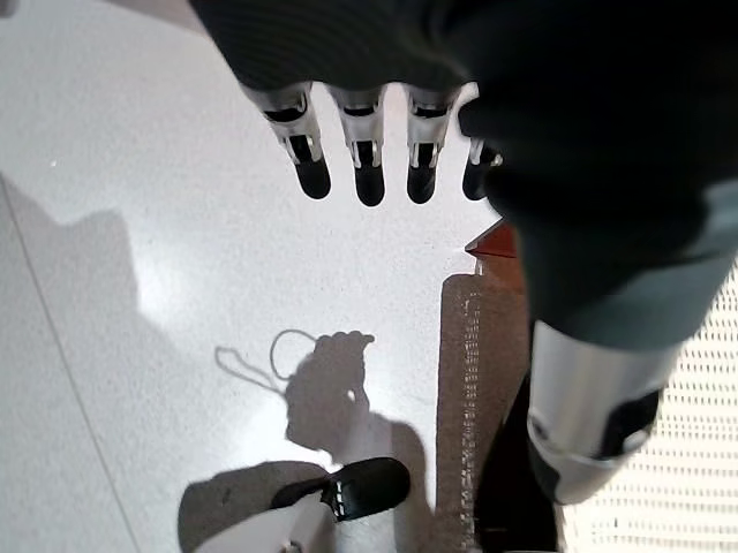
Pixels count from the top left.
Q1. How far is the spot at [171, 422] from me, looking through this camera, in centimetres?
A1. Its depth is about 50.0 centimetres.

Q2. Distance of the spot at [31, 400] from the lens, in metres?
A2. 0.481 metres or so.

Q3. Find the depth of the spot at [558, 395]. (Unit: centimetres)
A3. 8.1 centimetres.

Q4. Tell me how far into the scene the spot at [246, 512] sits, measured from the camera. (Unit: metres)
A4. 0.484 metres.

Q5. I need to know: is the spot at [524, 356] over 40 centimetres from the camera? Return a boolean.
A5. True

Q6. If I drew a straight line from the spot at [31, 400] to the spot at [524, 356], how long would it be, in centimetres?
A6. Somewhere around 72.5 centimetres.

